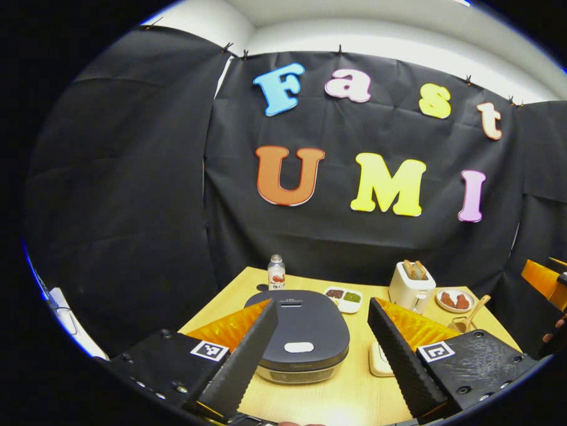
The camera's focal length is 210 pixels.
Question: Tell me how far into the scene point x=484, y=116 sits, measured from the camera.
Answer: 505 mm

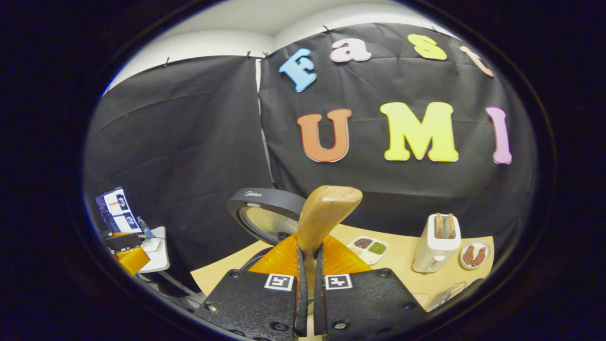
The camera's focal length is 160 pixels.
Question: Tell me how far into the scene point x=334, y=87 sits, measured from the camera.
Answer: 669 mm

